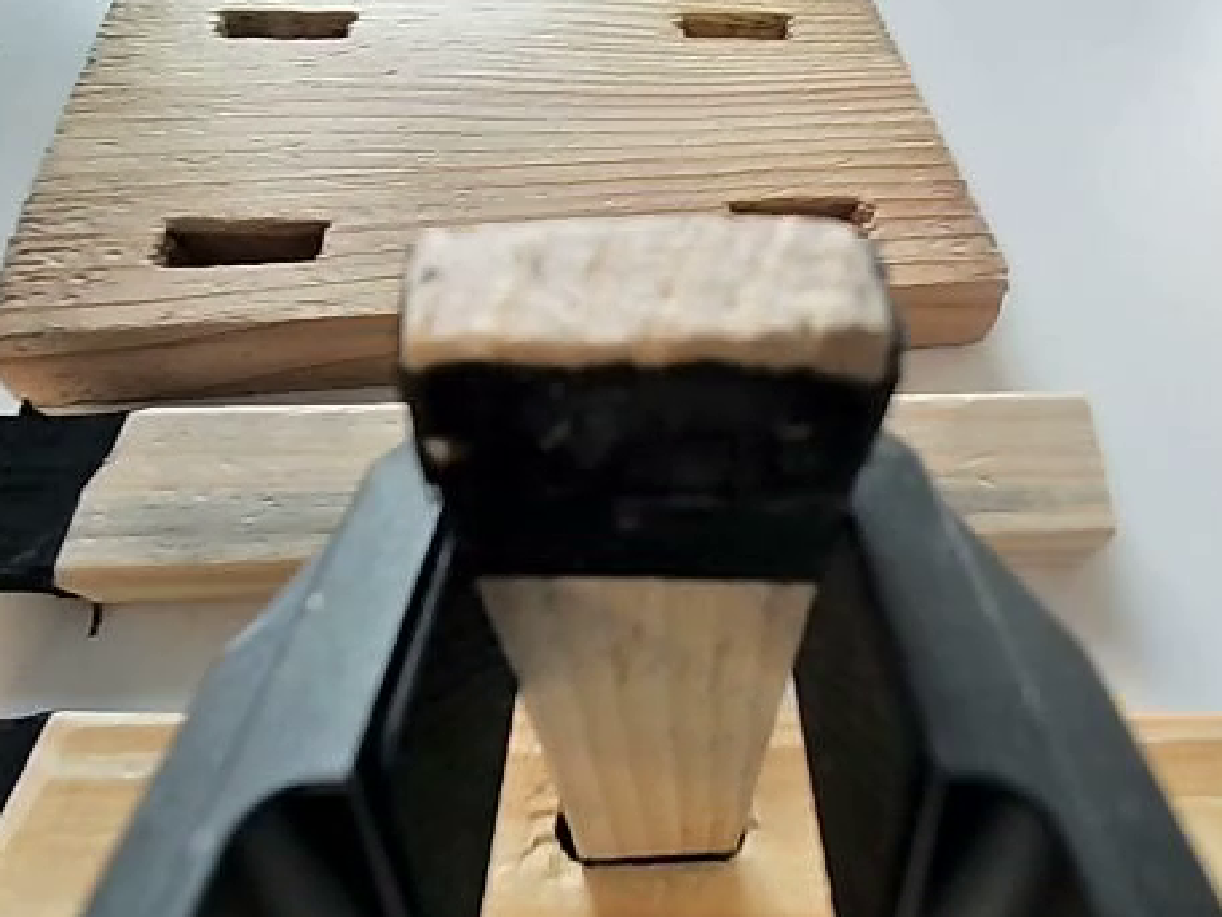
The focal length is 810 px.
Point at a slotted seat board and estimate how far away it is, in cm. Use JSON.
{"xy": [258, 143], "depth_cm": 17.7}
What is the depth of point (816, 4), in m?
0.221
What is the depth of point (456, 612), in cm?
6.6
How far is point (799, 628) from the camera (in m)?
0.074
